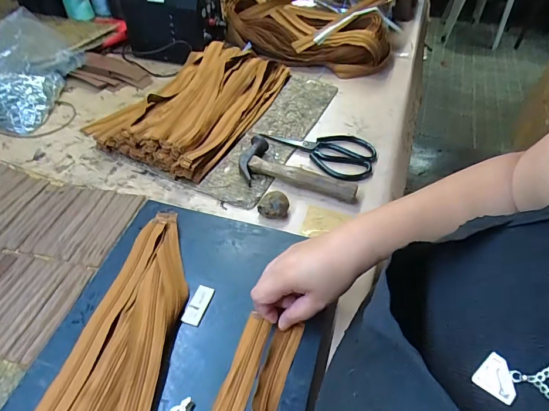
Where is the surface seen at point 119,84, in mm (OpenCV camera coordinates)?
(-336, -262, 774)

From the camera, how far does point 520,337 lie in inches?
7.59

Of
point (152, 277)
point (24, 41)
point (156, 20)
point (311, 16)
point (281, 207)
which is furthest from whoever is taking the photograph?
point (311, 16)

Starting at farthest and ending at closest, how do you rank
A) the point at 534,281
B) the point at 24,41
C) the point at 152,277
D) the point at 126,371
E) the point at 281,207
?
the point at 24,41
the point at 281,207
the point at 152,277
the point at 126,371
the point at 534,281

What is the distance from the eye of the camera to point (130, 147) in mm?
601

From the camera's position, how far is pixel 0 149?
0.640m

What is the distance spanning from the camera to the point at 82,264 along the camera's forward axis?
47.8 centimetres

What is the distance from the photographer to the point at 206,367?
1.267 feet

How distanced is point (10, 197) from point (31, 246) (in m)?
0.110

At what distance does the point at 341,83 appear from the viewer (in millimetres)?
798

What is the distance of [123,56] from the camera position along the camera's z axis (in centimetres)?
82.4

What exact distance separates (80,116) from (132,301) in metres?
0.455

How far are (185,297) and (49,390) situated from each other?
16.1cm

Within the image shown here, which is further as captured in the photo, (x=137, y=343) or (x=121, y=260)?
(x=121, y=260)

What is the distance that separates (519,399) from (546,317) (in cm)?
4.5

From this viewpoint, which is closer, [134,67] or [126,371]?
[126,371]

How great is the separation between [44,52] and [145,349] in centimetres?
66.6

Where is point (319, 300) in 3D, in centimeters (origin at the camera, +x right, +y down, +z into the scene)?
(4.8, 10.0, 37.7)

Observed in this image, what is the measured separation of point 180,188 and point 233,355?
28.7 cm

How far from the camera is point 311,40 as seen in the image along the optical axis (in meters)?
0.830

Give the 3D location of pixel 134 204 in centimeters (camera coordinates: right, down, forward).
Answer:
(-21.1, -0.2, 53.8)

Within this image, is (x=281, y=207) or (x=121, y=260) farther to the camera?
(x=281, y=207)

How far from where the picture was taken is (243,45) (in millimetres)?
828
